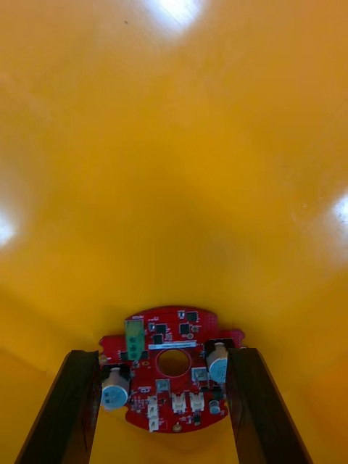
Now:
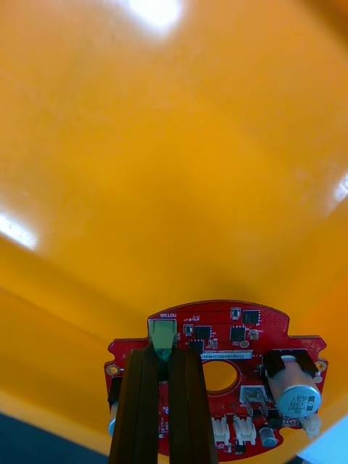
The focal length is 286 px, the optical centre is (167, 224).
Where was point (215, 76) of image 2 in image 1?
[257, 95]
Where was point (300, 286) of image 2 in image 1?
[313, 353]
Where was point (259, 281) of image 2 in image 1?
[267, 343]
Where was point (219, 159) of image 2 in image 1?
[244, 198]
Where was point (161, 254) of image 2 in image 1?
[155, 300]
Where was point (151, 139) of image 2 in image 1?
[163, 163]
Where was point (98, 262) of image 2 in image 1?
[76, 302]
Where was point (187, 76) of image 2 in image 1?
[221, 90]
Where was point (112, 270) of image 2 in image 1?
[92, 313]
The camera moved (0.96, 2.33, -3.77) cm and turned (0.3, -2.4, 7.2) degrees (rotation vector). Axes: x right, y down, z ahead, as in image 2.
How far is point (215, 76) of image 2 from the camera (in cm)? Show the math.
Match in image 1: (257, 95)
Lens distortion: small
With the camera's turn undone = (257, 95) rotated by (-0.3, 2.4, -7.2) degrees = (253, 84)
Shift in x = 253 - 215 = 38 px
Pixels from centre = 253 - 167 = 86 px
Depth = (focal length * move right - pixels from centre * move ahead) / shift = (286 * 0.96 - 86 * (-3.77)) / 38 = (274.56 - (-324.22)) / 38 = 598.78 / 38 = 15.8 cm
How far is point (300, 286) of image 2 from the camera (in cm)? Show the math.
Match in image 1: (313, 353)
Lens distortion: small
With the camera's turn undone = (313, 353) rotated by (-0.3, 2.4, -7.2) degrees = (344, 337)
Shift in y = 337 - 286 = 51 px
Pixels from centre = 337 - 224 = 113 px
Depth = (focal length * move down - pixels from centre * move ahead) / shift = (286 * 2.33 - 113 * (-3.77)) / 51 = (666.38 - (-426.01)) / 51 = 1092.39 / 51 = 21.4 cm
